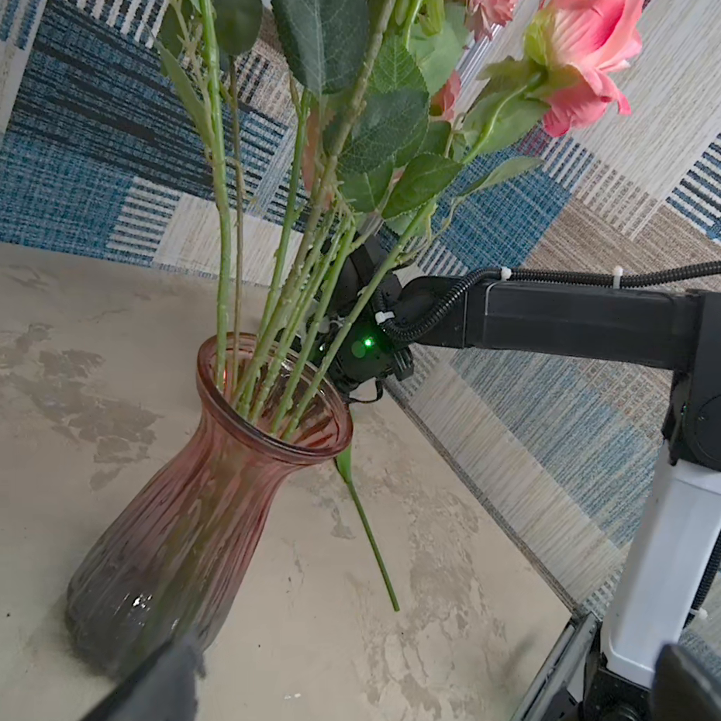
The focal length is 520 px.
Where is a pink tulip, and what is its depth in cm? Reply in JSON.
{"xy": [581, 34], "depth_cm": 28.8}
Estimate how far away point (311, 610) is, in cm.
48.4
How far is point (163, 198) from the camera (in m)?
0.729
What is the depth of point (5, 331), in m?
0.502
